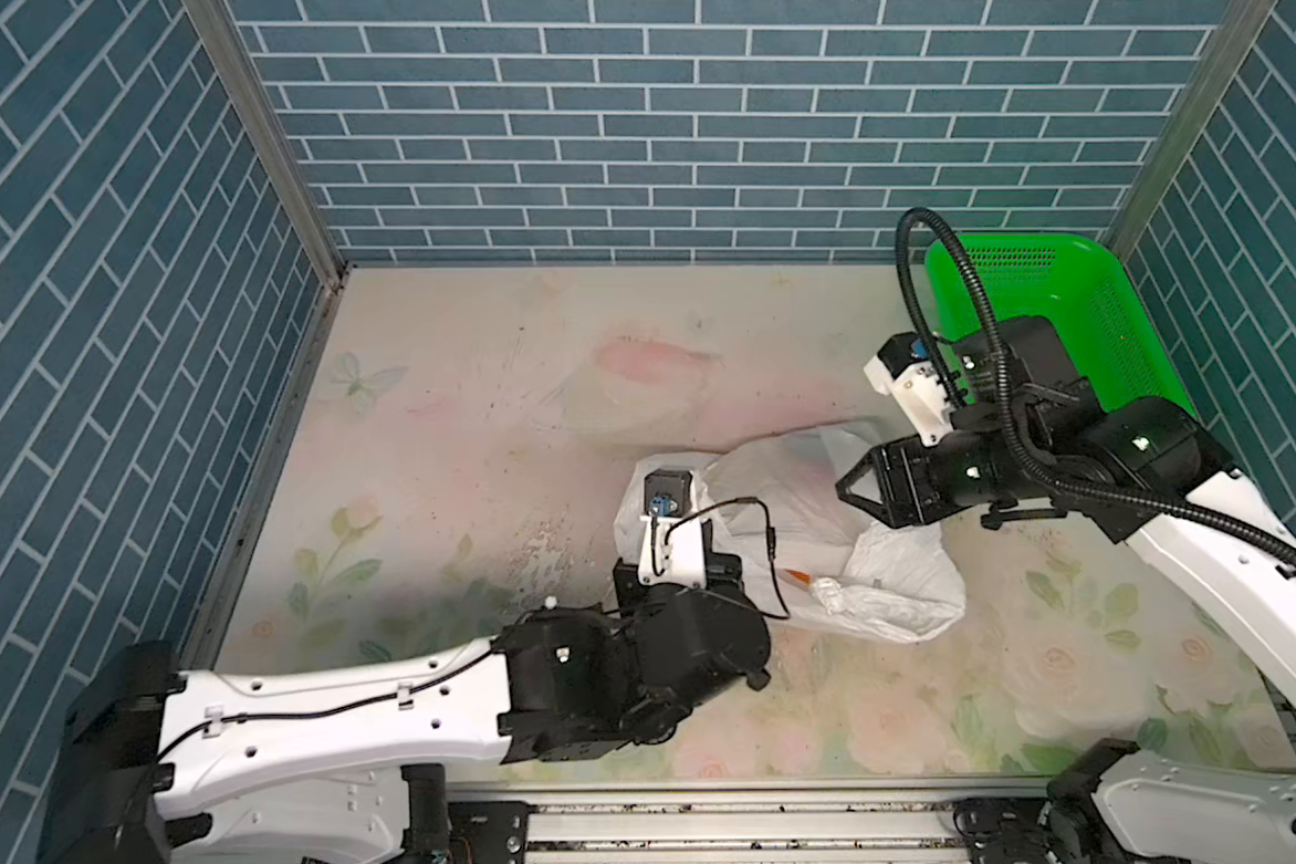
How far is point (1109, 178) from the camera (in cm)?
116.2
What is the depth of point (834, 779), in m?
0.803
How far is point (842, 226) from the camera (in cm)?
122.5
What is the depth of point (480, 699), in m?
0.478
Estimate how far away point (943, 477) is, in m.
0.618
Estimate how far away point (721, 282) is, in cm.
122.8
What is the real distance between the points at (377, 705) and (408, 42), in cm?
80.1
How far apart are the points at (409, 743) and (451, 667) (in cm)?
4.5
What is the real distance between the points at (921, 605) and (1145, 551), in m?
0.282
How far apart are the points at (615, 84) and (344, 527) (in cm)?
63.7
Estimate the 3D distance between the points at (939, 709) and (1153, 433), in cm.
47.5
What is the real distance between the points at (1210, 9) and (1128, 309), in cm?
37.2
